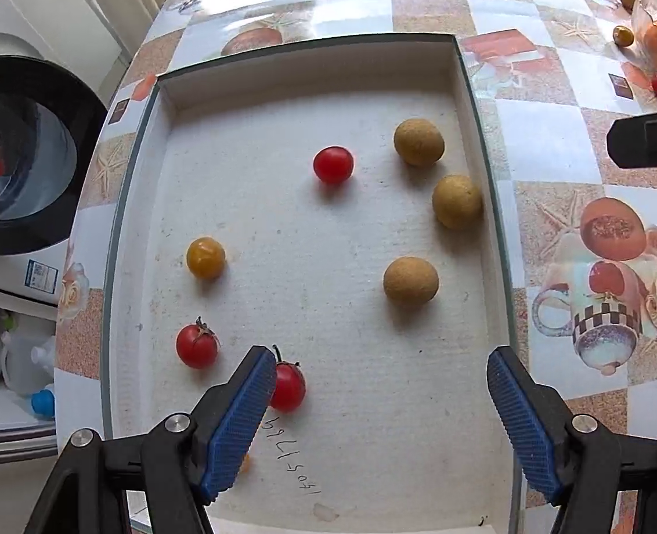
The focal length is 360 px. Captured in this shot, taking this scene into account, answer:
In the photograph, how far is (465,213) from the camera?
16.2cm

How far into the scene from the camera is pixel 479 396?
157 mm

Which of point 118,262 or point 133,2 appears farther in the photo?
point 133,2

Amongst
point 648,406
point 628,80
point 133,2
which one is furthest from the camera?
point 133,2

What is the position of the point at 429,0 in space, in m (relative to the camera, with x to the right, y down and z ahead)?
(0.076, -0.224, 0.230)

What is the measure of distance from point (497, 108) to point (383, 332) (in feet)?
0.520

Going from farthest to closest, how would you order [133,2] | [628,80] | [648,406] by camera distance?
[133,2] > [628,80] > [648,406]

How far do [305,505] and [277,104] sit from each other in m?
0.240

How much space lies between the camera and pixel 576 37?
0.655 feet

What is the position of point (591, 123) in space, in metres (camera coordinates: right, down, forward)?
(0.176, -0.099, 0.181)

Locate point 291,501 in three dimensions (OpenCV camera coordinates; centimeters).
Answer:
(-2.4, 12.3, 15.9)

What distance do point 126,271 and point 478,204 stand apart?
201 mm

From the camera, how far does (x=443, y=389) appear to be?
161 millimetres

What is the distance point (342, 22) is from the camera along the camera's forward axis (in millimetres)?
237

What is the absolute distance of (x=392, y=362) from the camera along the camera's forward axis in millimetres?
168

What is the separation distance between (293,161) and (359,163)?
4.0 cm

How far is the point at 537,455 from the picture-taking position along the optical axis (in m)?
0.063

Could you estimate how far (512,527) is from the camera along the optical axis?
112 mm

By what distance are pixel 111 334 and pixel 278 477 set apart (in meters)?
0.119

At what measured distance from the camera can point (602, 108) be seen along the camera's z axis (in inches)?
7.14

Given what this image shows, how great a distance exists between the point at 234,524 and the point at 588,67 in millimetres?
396

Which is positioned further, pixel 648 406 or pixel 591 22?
pixel 591 22

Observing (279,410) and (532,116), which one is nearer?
(279,410)
